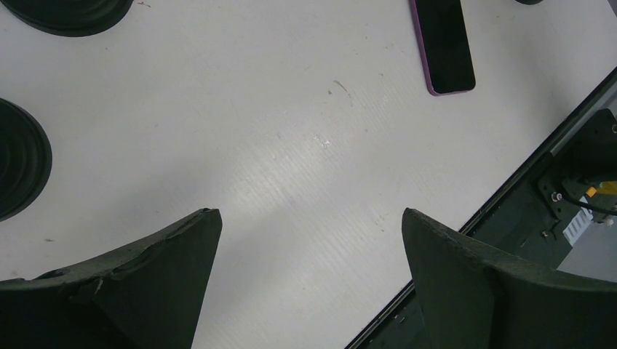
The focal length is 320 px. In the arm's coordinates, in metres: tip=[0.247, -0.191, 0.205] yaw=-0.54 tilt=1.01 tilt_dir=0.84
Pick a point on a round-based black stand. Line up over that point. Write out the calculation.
Round-based black stand: at (24, 142)
Going straight down, the gripper lands at: (258, 212)
Gap right in the picture ≈ -0.202 m
Gap up in the picture ≈ 0.059 m
Picture right, in the arm's axes = (cos(yaw), sin(yaw)) = (cos(-0.54), sin(-0.54)) = (0.858, -0.514)
Picture up, in the arm's axes = (-sin(yaw), cos(yaw)) = (0.514, 0.858)
Move = gap right × picture right + gap up × picture up = -0.202 × (0.858, -0.514) + 0.059 × (0.514, 0.858) = (-0.143, 0.154) m
Goal = tip + move = (0.247, -0.191) + (-0.143, 0.154) = (0.104, -0.037) m
Distance to move = √((-0.143)² + 0.154²) = 0.210 m
Already lined up (within 0.02 m)? 0.210 ≥ 0.02, so no
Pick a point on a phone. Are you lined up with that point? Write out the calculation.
Phone: at (438, 14)
Going straight down, the gripper lands at: (258, 212)
Gap right in the picture ≈ 0.219 m
Gap up in the picture ≈ 0.254 m
Picture right, in the arm's axes = (cos(yaw), sin(yaw)) = (cos(-0.54), sin(-0.54)) = (0.858, -0.514)
Picture up, in the arm's axes = (-sin(yaw), cos(yaw)) = (0.514, 0.858)
Move = gap right × picture right + gap up × picture up = 0.219 × (0.858, -0.514) + 0.254 × (0.514, 0.858) = (0.318, 0.105) m
Goal = tip + move = (0.247, -0.191) + (0.318, 0.105) = (0.565, -0.086) m
Distance to move = √(0.318² + 0.105²) = 0.335 m
Lined up (within 0.02 m)? 0.335 ≥ 0.02, so no
